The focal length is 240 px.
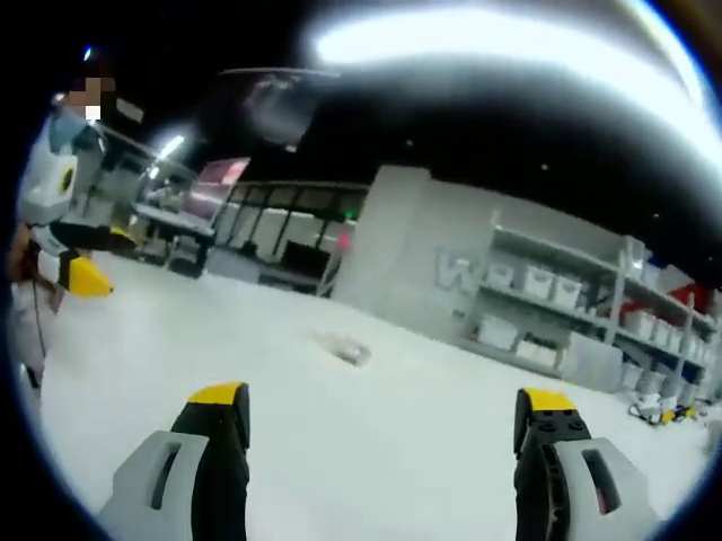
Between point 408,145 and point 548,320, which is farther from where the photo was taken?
point 408,145

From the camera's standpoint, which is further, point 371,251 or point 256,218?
point 256,218

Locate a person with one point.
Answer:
(75, 129)

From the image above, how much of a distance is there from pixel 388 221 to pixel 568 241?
2.360 meters

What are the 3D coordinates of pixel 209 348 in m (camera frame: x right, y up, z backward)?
(-0.202, -0.084, -0.231)

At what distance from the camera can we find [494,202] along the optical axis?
2652mm

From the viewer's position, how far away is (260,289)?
78.0 cm

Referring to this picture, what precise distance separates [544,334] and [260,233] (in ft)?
16.668

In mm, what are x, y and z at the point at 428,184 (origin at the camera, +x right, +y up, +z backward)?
(720, 1294, -3000)

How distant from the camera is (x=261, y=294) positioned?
0.689 metres

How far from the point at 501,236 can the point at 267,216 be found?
4243 mm

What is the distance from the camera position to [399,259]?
2947 mm

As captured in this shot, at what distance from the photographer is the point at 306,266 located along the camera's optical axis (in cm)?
329.1

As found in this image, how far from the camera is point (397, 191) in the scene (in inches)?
120.24

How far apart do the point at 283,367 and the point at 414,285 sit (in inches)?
103.81

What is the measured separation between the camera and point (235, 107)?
0.561 metres

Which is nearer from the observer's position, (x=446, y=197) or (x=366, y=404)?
(x=366, y=404)

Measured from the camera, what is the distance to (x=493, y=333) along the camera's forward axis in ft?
6.969
